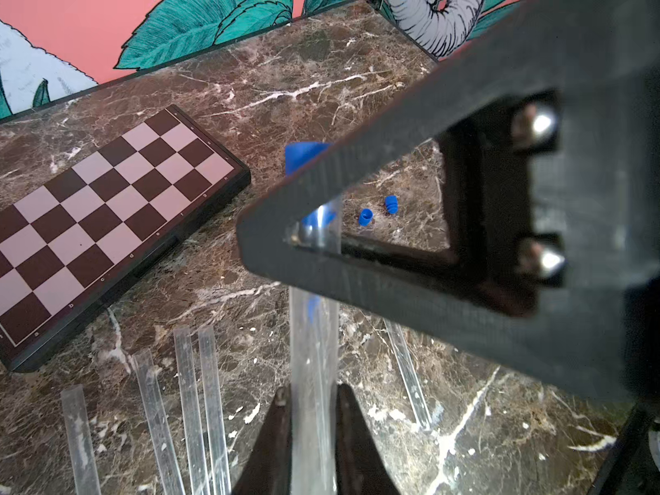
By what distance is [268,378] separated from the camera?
27.7 centimetres

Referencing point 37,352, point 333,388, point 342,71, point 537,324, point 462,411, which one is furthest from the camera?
point 342,71

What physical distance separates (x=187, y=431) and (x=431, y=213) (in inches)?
14.35

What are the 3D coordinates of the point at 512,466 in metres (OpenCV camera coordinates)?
(0.177, 0.200, 0.292)

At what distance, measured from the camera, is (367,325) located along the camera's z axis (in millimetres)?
317

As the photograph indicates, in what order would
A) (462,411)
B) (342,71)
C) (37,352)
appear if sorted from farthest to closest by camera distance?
(342,71), (462,411), (37,352)

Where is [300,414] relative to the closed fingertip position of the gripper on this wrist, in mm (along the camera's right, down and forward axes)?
(-1, -4, -18)

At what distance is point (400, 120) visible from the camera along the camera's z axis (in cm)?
5.2

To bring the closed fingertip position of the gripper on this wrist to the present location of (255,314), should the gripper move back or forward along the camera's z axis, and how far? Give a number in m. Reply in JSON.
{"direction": "forward", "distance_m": 0.202}

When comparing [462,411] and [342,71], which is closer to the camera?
[462,411]

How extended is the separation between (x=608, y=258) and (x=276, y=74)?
1.637 ft

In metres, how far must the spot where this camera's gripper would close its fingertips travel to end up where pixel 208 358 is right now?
0.214

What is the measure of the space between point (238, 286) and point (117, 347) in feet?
0.414

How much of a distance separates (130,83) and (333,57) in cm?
33.3

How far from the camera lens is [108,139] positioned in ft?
1.127

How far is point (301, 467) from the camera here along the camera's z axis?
0.062 metres

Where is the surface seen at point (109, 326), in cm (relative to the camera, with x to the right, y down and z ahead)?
(-22.4, 7.5, 26.5)

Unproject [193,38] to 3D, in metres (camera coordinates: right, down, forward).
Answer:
(-0.234, -0.334, 0.448)

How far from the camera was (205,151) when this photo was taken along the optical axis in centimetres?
33.0

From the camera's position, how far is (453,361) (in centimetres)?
32.1

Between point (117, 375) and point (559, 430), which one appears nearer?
point (117, 375)

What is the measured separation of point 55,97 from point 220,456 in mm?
509

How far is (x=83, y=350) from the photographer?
0.830 ft

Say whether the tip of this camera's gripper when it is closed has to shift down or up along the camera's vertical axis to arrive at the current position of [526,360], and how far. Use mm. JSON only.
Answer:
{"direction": "up", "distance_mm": 28}

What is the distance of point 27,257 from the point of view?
24.7 centimetres

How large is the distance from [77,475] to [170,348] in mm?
110
